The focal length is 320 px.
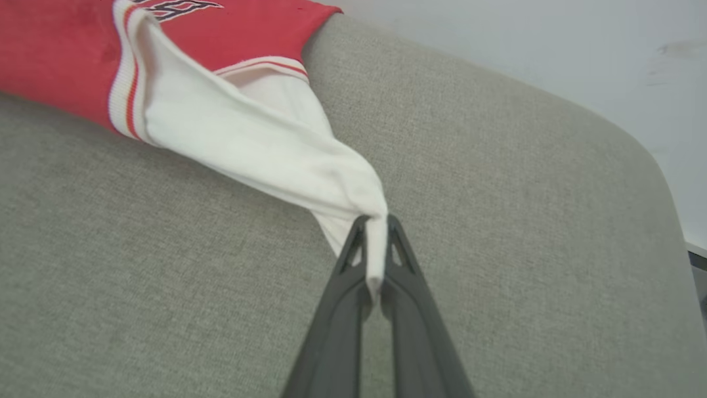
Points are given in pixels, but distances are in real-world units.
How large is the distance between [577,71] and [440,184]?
375mm

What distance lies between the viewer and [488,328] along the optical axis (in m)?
0.172

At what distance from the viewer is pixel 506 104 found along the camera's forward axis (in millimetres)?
279

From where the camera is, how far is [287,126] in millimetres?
155

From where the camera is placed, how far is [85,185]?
0.172 m

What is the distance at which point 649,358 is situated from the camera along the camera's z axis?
184 mm

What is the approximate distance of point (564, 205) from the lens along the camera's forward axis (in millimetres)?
229

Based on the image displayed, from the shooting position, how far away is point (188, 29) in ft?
0.727

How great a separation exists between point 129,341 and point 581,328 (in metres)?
0.242

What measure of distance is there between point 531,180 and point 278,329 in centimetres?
20.2

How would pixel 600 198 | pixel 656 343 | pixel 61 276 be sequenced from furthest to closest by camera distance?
pixel 600 198 > pixel 656 343 > pixel 61 276

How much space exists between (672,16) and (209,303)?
54.9 cm

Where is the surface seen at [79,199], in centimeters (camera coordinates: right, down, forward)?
(-13.9, 0.1, 16.7)

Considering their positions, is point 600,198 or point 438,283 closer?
point 438,283

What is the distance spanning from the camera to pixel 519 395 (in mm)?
159

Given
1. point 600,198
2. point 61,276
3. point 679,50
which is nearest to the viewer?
point 61,276

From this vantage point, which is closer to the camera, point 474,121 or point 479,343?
point 479,343

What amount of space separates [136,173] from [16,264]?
0.215ft

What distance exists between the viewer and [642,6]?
346 mm

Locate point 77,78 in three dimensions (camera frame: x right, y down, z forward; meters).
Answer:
(-0.138, -0.061, 0.165)

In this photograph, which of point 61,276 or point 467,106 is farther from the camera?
point 467,106

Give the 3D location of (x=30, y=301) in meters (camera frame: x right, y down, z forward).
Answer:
(-0.143, 0.046, 0.143)

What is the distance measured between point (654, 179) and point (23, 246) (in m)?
0.464
